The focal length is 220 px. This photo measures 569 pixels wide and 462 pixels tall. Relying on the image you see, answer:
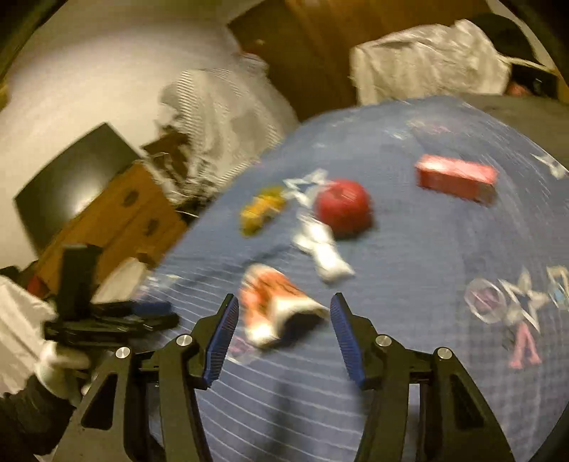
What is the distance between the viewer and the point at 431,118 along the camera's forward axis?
539 mm

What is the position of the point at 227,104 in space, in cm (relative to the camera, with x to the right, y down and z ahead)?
(-42.9, -104.8, 136.5)

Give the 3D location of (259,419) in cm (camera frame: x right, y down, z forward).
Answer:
(-2.2, 15.6, 14.9)

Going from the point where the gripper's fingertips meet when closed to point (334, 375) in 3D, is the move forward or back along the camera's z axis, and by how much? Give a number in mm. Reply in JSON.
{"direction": "forward", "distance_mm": 32}

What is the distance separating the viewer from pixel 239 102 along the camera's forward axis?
4.861 ft

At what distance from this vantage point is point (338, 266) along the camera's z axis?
0.820 feet

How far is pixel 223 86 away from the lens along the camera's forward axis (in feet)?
4.55

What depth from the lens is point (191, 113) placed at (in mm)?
1235

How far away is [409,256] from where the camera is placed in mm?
228

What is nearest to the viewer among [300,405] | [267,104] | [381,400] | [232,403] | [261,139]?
[381,400]

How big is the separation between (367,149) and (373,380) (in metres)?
0.58

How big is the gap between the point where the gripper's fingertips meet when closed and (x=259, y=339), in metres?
0.09

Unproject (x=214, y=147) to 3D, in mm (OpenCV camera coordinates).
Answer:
(-473, -650, 1321)

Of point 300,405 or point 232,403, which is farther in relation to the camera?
point 232,403

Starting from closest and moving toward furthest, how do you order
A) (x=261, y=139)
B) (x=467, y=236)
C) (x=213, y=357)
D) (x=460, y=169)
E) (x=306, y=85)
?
(x=213, y=357) < (x=467, y=236) < (x=460, y=169) < (x=261, y=139) < (x=306, y=85)

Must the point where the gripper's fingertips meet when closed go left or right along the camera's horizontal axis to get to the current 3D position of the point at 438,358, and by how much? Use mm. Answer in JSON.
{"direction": "right", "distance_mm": 58}

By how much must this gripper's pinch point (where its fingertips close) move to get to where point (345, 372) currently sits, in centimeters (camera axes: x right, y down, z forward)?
(5.1, 7.3, 2.9)

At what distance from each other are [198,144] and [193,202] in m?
0.44

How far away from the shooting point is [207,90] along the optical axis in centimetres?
123.6

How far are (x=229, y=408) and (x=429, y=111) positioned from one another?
1026 millimetres

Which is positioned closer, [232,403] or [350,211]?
[232,403]

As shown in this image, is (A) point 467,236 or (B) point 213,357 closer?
(B) point 213,357

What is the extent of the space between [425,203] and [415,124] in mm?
462

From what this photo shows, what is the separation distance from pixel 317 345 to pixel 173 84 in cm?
184.1

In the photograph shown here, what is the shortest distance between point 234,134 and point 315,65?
1.50 metres

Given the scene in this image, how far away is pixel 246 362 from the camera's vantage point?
0.20 meters

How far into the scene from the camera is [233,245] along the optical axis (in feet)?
1.36
